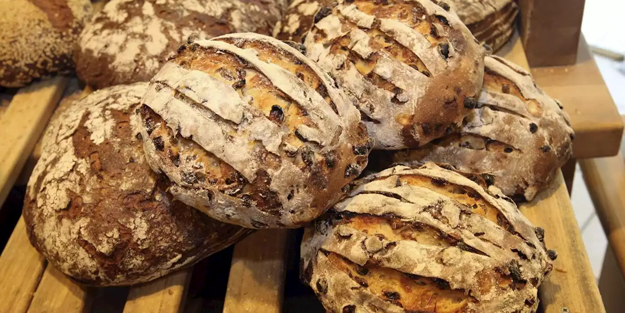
Measure the straight-line distance from the oval bread loaf at (x=252, y=131) to the spot at pixel (x=346, y=19). Report lengths in cm. Return JSON.

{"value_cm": 16.8}

For this image, determine the depth of the oval bread loaf at (x=252, y=131). Report lengths in cm. Return JSON.

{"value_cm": 57.8}

what depth is the spot at pixel (x=80, y=236) at
Report lengths in cm. Return JSON.

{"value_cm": 68.3}

Estimate depth: the spot at pixel (x=346, y=19). Report lengths in cm. Return JSON.

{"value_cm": 68.4}

camera to the spot at pixel (x=392, y=227) distance pls
Report lengths in cm. Return JSON.

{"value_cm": 61.1}

Camera-to-spot at pixel (x=153, y=240) range? Report lengths in cm. Return JSON.

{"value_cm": 68.4}

Work out how far the spot at pixel (x=153, y=240) is from the spot at pixel (x=80, y=236). Report lengths in cm. Return JSON.

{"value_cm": 6.7}

